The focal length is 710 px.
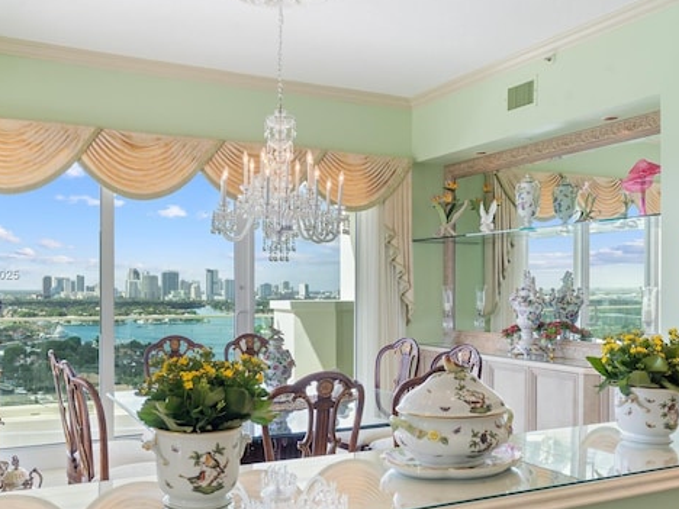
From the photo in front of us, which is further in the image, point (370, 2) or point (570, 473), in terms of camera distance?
point (370, 2)

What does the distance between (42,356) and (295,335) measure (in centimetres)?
177

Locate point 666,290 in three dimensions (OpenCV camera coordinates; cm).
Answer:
(161, 18, 359)

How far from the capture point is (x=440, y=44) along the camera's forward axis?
423 cm

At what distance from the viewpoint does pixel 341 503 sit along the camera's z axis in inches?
47.7

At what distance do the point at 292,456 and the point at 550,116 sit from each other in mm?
2553

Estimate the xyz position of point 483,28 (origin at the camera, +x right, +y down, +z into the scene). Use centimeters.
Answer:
(79, -125, 399)

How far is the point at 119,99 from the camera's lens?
4.40 meters

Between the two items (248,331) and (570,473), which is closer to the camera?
(570,473)

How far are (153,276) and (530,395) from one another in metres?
2.56

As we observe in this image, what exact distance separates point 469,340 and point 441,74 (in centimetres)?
194

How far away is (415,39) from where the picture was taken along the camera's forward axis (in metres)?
4.13

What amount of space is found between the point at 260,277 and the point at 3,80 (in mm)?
2077

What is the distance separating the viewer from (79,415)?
281 cm

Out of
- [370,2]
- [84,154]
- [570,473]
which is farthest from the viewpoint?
[84,154]

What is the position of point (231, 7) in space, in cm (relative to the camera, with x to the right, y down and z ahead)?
(-55, -125, 360)

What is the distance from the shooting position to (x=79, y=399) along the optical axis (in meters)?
2.70

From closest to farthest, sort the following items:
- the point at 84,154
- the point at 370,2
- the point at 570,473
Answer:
the point at 570,473 < the point at 370,2 < the point at 84,154

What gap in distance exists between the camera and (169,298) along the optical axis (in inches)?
187

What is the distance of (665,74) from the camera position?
3.67m

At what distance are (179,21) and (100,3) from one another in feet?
1.37

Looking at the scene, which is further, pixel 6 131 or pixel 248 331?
pixel 248 331

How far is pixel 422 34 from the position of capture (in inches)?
159
